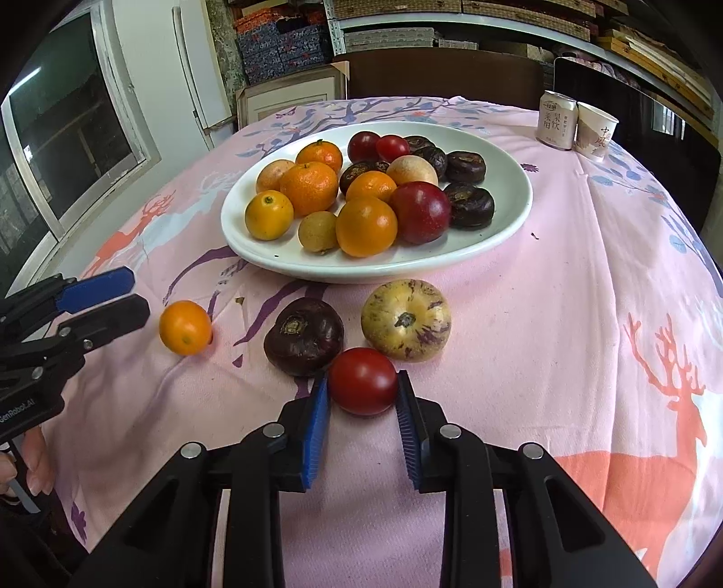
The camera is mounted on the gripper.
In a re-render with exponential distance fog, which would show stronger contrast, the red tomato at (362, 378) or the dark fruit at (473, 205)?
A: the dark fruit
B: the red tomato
B
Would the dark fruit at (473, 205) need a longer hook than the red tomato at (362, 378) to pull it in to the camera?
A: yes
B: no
A
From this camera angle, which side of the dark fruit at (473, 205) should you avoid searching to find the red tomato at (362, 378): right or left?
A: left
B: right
B
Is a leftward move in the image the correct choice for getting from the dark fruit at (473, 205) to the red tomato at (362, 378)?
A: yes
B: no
A
